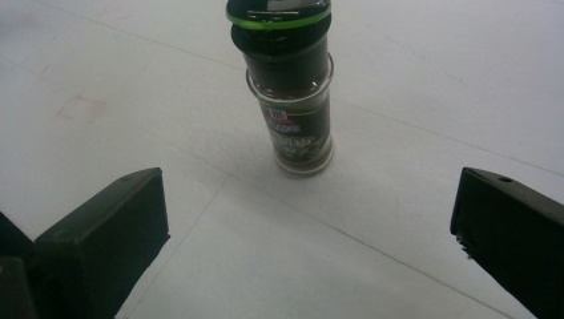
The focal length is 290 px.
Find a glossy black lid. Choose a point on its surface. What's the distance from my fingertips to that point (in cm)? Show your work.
Where the fingertips would meet: pixel (304, 176), depth ≈ 11.2 cm
Glossy black lid: pixel (257, 15), depth ≈ 10.3 cm
Ahead = object depth - fingertip depth = 10.3 - 11.2 = -0.9 cm
Right of the fingertips ≈ -1.7 cm
Down from the fingertips ≈ -5.8 cm
Straight-line distance = √(ahead² + right² + down²) = √((-0.9)² + (-1.7)² + (-5.8)²) = 6.1 cm
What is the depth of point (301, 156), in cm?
17.6
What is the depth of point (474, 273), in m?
0.154
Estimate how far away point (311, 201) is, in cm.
18.7
